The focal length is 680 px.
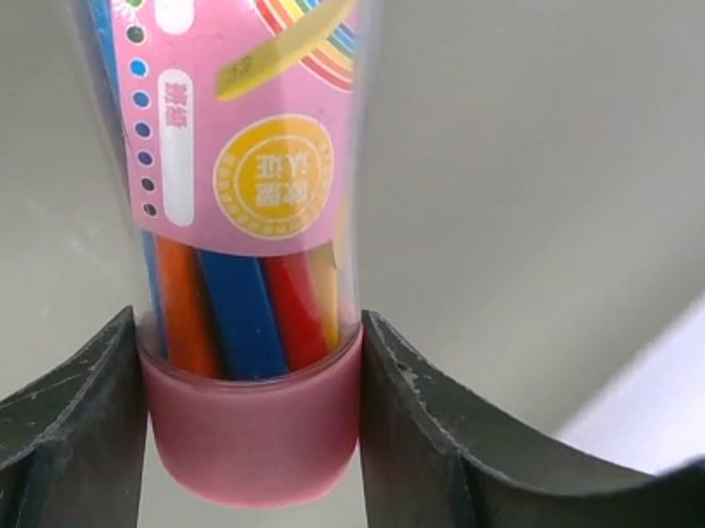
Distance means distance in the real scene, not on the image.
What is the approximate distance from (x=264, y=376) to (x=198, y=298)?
0.061ft

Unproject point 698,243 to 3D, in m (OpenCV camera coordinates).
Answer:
(0.173, -0.011, 0.362)

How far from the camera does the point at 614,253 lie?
0.339m

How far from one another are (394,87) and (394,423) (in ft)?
0.559

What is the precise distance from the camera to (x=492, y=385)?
0.336m

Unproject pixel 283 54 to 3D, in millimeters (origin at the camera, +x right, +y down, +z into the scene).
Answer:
(-9, -28, 88)

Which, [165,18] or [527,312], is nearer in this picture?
[165,18]

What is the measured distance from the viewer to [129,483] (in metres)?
0.113

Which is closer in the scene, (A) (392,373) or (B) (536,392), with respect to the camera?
(A) (392,373)

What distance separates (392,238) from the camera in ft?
0.913

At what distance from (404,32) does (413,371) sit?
0.554ft

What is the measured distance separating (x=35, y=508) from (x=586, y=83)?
278 mm

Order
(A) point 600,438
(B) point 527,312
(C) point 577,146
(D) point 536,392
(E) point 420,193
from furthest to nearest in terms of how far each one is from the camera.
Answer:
(A) point 600,438 → (D) point 536,392 → (B) point 527,312 → (C) point 577,146 → (E) point 420,193

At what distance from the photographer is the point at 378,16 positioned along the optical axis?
9.28 inches

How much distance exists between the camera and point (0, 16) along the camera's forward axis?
186mm

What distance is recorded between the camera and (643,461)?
391 millimetres

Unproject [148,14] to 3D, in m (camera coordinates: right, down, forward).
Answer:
(-0.026, -0.032, 0.083)

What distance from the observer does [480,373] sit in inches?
12.96

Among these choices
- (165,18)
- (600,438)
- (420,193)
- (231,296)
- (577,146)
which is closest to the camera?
(165,18)

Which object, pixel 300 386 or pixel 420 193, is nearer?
pixel 300 386

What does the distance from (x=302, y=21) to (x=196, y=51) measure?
1.4cm

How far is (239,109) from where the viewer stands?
91mm

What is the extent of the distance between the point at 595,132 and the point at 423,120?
0.286 ft
